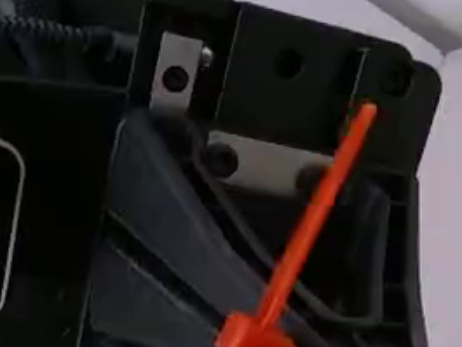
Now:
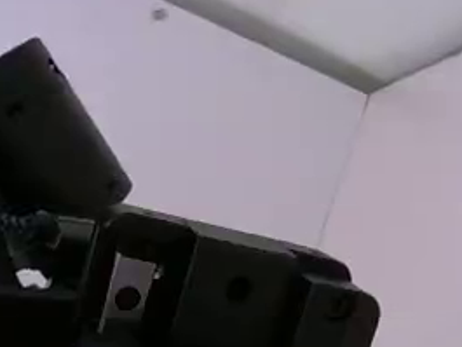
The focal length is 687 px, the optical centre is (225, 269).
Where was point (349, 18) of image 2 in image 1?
out of view
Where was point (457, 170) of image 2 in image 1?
out of view
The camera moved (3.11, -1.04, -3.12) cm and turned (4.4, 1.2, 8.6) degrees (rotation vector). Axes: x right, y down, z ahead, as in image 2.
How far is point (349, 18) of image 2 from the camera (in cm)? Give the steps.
Match in image 1: out of view, so can't triangulate
Depth ≈ 79.7 cm
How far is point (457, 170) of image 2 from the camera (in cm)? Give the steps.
Match in image 1: out of view, so can't triangulate
Depth ≈ 64.9 cm
